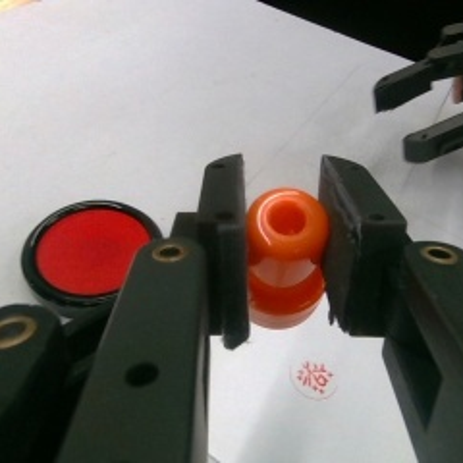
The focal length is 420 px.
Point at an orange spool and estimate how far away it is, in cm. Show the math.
Location: (288, 224)
Endpoints: (287, 190), (287, 326)
Apparent size = 326 - 190 = 136 px
Actual size ~ 3.5 cm
Depth = focal length * actual size / apparent size = 420 * 3.5 / 136 = 10.8 cm
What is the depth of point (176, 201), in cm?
25.9
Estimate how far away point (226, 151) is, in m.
0.30
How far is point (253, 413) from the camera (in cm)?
18.3
